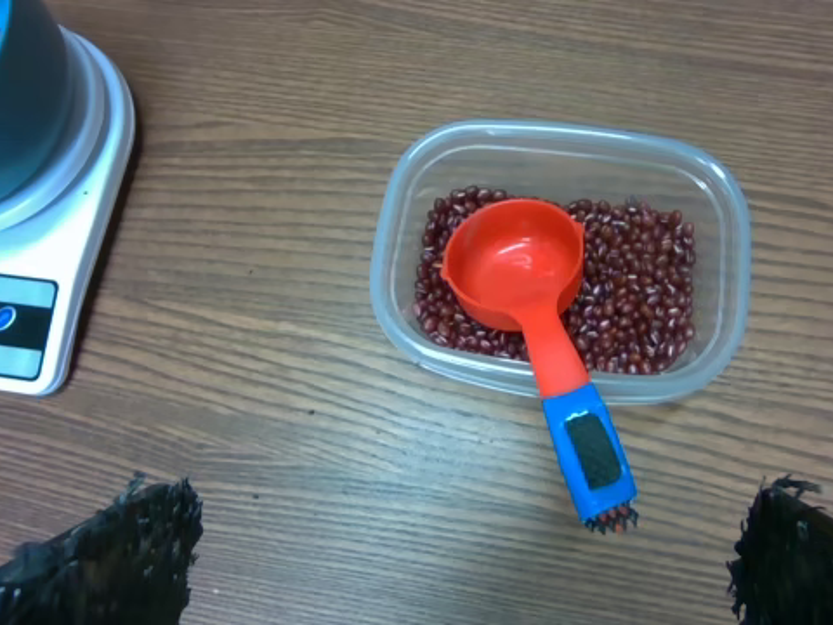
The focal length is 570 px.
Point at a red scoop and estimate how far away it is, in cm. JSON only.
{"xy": [512, 257], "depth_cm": 28.2}
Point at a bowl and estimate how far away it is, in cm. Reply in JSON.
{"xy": [563, 164], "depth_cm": 26.8}
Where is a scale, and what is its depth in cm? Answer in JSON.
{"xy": [13, 254], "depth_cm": 31.3}
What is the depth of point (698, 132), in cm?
33.1
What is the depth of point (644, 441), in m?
0.289
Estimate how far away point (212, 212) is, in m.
0.338
